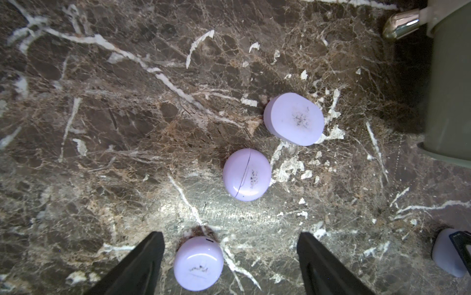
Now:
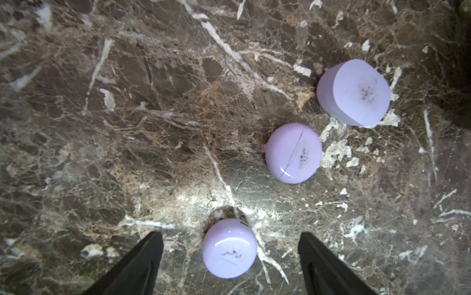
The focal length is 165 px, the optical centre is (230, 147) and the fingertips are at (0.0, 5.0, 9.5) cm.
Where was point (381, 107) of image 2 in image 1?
[316, 129]
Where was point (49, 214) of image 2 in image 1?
[36, 249]
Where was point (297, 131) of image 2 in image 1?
[246, 156]
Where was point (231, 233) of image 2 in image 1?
[198, 249]
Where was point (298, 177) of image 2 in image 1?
[252, 195]
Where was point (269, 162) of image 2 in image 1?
[226, 184]
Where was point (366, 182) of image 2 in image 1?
[321, 190]
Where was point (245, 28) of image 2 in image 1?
[194, 74]
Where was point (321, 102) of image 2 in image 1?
[268, 128]
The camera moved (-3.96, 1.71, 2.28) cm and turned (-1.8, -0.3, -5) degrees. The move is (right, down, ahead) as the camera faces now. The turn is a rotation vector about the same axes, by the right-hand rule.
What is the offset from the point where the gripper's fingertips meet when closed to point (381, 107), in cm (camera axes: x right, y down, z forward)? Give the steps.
Match in image 1: (316, 129)
Lens distortion: small
Corrected for the turn = (316, 129) rotated by (1.8, 0.3, 5) degrees = (319, 131)
Shift in x = 319 − 381 = -62 px
Pixels from centre = 319 − 230 = 89 px
Depth = (focal length × move right − pixels from centre × move ahead) / shift = (165 × (-3.96) − 89 × 2.28) / (-62) = (-653.4 − 202.92) / (-62) = -856.32 / (-62) = 13.8 cm
Right of the camera ≈ 12.7 cm
Down from the camera ≈ -3.1 cm
From the fingertips = (right, down, depth) − fingertips = (12.7, -3.1, 13.8) − (0.0, 5.0, 9.5) = (12.7, -8.1, 4.3) cm
Between the fingers? no
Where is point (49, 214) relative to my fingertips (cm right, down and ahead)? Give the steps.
Match in image 1: (36, 249)
Lens distortion: small
Corrected for the turn = (36, 249) rotated by (1.8, 0.3, 5) degrees = (34, 225)
Shift in x = 34 − 49 = -15 px
Pixels from centre = 34 − 230 = -196 px
Depth = (focal length × move right − pixels from centre × move ahead) / shift = (165 × (-3.96) − (-196) × 2.28) / (-15) = (-653.4 − (-446.88)) / (-15) = -206.52 / (-15) = 13.8 cm
Right of the camera ≈ -15.2 cm
Down from the camera ≈ 5.3 cm
From the fingertips = (right, down, depth) − fingertips = (-15.2, 5.3, 13.8) − (0.0, 5.0, 9.5) = (-15.2, 0.3, 4.3) cm
Between the fingers? no
